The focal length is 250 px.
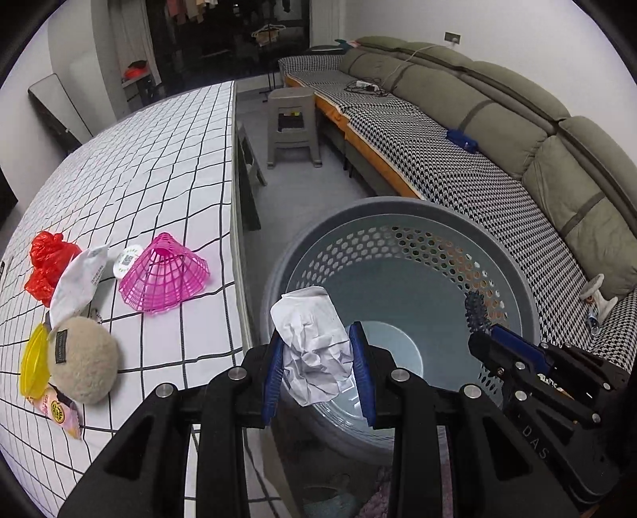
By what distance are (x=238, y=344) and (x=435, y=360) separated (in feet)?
1.10

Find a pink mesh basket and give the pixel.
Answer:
(165, 274)

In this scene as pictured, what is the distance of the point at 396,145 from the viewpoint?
862 millimetres

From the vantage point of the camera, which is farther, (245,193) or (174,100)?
(245,193)

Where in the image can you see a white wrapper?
(78, 279)

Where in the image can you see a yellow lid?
(34, 360)

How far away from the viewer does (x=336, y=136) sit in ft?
4.55

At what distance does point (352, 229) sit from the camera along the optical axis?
27.4cm

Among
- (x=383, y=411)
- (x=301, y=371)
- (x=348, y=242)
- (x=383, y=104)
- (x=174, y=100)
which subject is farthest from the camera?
(x=383, y=104)

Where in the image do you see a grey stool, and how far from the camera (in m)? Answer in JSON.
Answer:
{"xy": [292, 123], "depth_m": 1.350}

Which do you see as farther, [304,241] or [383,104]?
[383,104]

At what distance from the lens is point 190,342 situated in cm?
14.3

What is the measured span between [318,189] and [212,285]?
1329 mm

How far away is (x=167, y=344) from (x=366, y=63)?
97.60 inches

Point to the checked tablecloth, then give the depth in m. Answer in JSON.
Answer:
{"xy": [159, 151], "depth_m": 0.322}

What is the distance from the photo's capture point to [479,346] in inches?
5.24

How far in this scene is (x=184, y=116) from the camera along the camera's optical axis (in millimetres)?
432

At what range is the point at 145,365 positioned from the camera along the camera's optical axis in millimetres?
131

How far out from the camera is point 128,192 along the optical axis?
0.837ft

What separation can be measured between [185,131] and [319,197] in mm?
1046

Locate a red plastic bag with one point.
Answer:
(49, 261)

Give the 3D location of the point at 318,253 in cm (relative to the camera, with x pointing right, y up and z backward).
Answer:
(-0.1, 1.4, -26.1)

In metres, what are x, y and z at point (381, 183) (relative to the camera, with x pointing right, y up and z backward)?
(0.290, 0.386, -1.067)
